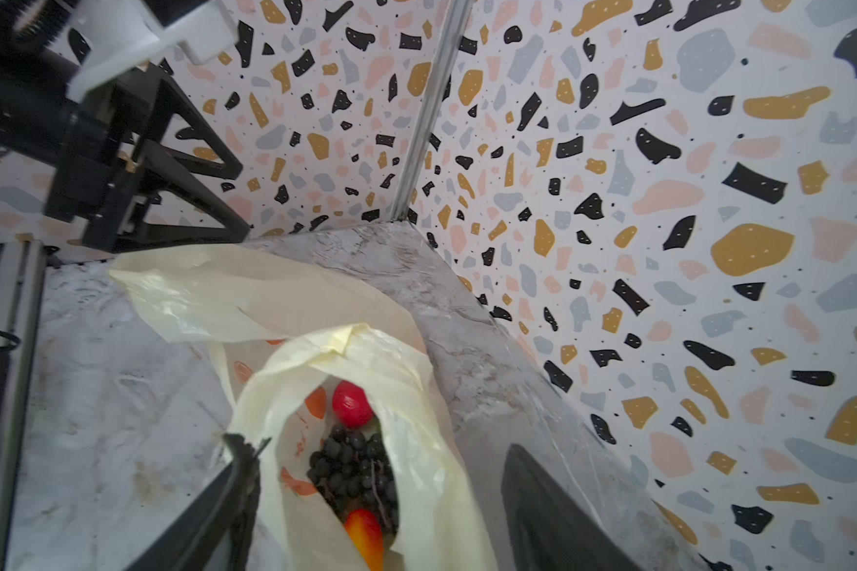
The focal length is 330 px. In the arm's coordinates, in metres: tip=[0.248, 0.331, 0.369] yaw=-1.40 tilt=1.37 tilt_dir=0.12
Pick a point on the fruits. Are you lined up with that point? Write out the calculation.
Fruits: at (351, 404)
Going straight down, the gripper lands: below the image
Error right in the image ≈ 0.023 m
Error up in the image ≈ 0.196 m
Image right, in the arm's axes = (cos(yaw), sin(yaw)) = (cos(-1.40), sin(-1.40)) = (0.170, -0.985)
Image up, in the arm's axes = (-sin(yaw), cos(yaw)) = (0.985, 0.170)
Move = error right × image right + error up × image up = 0.023 × (0.170, -0.985) + 0.196 × (0.985, 0.170) = (0.197, 0.011) m
Target = tip + move = (0.248, 0.331) + (0.197, 0.011) = (0.445, 0.342) m
Distance to move = √(0.197² + 0.011²) = 0.197 m
Lined up (within 0.02 m)? 0.197 ≥ 0.02, so no
